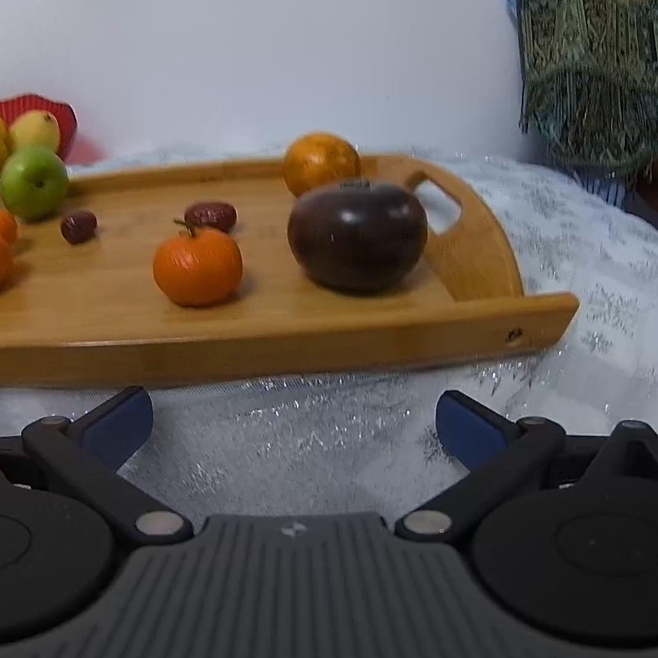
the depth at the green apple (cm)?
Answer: about 29.7 cm
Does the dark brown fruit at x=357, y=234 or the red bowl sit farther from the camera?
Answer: the red bowl
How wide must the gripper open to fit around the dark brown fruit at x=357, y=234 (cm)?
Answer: about 6.2 cm
